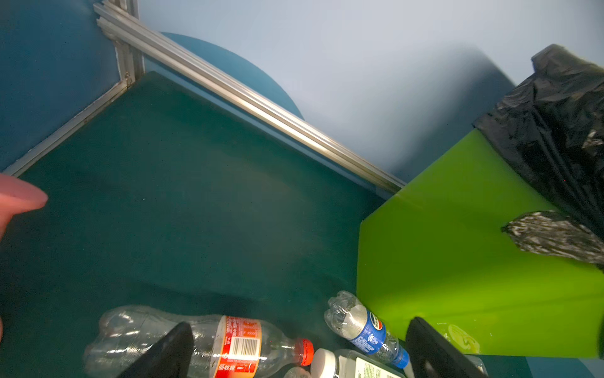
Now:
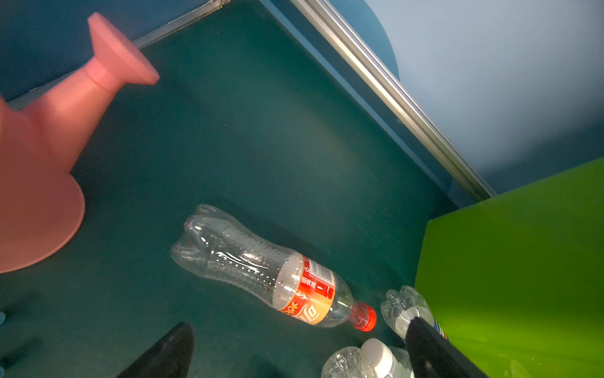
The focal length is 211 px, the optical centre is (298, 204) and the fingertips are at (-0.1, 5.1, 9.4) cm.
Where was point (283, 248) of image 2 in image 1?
[209, 317]
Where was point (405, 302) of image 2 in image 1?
[342, 306]
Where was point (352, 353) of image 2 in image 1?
[296, 371]
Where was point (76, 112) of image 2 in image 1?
out of view
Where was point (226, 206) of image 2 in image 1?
[148, 290]
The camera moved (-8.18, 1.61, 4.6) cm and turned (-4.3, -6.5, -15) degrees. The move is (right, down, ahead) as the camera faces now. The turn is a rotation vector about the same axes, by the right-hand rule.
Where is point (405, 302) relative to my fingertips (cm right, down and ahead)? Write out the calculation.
In image 1: (342, 306)
Lens distortion: small
Without the rotation = (342, 306) rotated by (4.3, 6.5, 15) degrees = (339, 300)
Parallax in x = 339 - 405 = -66 px
Pixels from centre = 339 - 298 = 41 px
Depth = (focal length * move right - pixels from centre * move ahead) / parallax = (211 * (-8.18) - 41 * 4.6) / (-66) = (-1725.98 - 188.6) / (-66) = -1914.58 / (-66) = 29.0 cm
Right of the camera: about 14.7 cm
Down from the camera: about 12.5 cm
From the fingertips = (right, down, depth) - fingertips = (14.7, 12.5, 29.0) - (-0.1, 5.1, 9.4) = (14.8, 7.4, 19.6) cm
Between the fingers? no
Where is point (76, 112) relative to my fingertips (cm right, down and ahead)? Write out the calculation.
In image 1: out of view, so can't triangulate
Estimated depth: about 14.0 cm
Right of the camera: about -14.7 cm
Down from the camera: about -5.8 cm
From the fingertips = (right, down, depth) - fingertips = (-14.7, -5.8, 14.0) - (-0.1, 5.1, 9.4) = (-14.6, -10.9, 4.6) cm
Between the fingers? no
